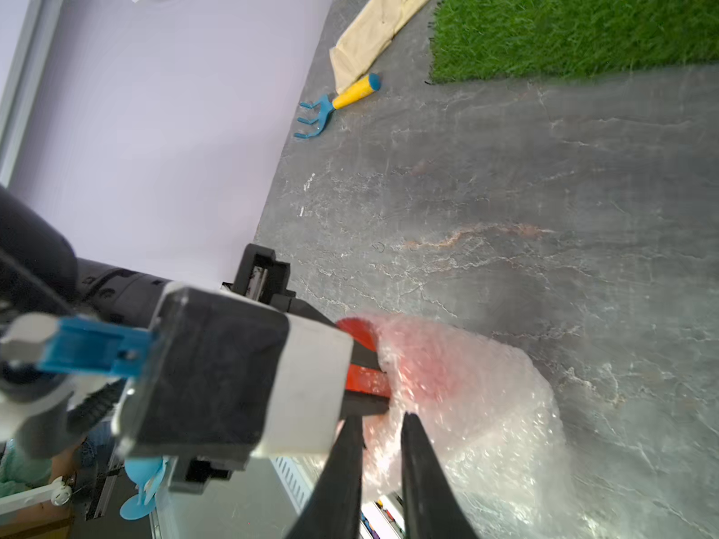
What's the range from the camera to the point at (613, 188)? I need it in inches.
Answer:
About 9.3 in.
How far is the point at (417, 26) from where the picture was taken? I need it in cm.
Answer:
About 43.6 cm.
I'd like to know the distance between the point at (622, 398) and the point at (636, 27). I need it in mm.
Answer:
About 278 mm.
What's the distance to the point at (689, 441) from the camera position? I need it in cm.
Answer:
About 18.6 cm.
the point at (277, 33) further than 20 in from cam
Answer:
Yes.
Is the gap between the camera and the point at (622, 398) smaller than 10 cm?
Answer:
No.
